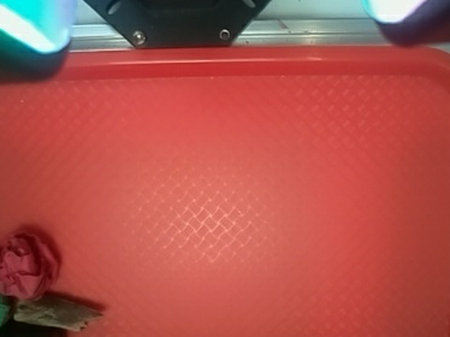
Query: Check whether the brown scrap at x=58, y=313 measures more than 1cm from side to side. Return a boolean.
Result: true
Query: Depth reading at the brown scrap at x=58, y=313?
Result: about 29.5cm
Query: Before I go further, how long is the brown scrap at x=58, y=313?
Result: about 6.7cm
